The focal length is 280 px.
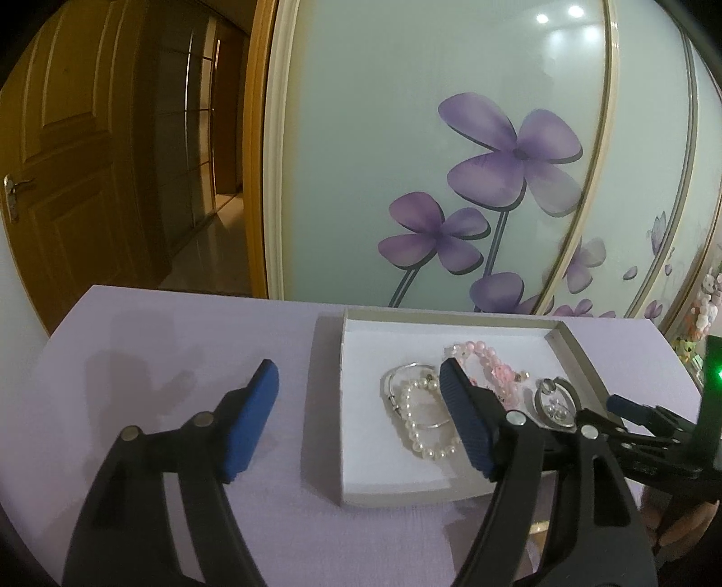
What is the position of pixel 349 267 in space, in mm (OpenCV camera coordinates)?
(-26, -67, 685)

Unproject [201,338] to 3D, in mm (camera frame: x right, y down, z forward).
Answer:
(-166, 45, 254)

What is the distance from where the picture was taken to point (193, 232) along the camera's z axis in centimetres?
197.2

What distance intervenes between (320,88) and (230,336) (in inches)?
18.89

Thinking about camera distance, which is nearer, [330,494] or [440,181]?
[330,494]

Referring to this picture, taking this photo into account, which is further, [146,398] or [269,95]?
[269,95]

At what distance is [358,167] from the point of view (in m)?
0.536

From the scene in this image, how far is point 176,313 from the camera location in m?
0.276

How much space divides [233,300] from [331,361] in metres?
0.146

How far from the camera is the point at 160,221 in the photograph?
55.28 inches

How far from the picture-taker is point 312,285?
0.712 meters

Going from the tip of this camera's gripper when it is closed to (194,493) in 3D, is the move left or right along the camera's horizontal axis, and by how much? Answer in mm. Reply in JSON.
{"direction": "left", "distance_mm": 38}

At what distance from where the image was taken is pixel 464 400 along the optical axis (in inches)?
3.56

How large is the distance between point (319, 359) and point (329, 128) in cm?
45.5

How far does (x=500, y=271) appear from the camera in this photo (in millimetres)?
707

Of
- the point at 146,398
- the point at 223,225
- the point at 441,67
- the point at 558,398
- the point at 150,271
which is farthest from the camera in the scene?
the point at 223,225

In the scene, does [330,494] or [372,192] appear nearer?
[330,494]

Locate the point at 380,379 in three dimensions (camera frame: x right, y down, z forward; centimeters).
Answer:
(1.9, 7.7, 24.5)

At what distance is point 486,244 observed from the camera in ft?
2.151

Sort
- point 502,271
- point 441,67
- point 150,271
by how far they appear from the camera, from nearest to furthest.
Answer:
point 441,67
point 502,271
point 150,271

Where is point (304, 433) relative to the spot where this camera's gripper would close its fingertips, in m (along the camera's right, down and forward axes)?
(-0.043, 0.073, 0.064)

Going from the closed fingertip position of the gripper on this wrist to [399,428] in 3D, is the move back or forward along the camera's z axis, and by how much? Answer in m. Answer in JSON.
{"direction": "forward", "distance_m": 0.075}

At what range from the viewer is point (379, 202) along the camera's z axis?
58.6cm

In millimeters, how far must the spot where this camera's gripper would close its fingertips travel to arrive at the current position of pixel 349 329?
156

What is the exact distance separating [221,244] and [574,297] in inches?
90.79

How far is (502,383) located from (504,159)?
52.2 centimetres

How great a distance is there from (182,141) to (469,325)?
2225mm
